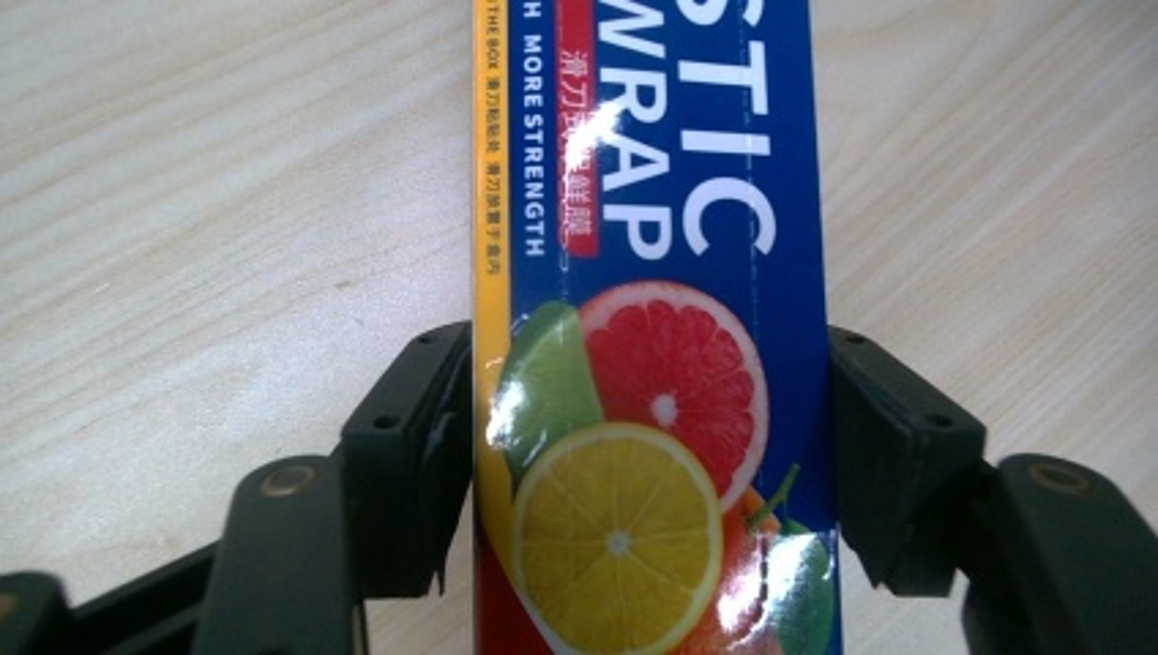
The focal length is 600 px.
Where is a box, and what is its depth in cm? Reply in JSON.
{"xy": [656, 246], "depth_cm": 7.5}
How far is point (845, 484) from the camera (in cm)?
7.5
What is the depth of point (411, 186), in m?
0.131
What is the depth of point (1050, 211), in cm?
16.3
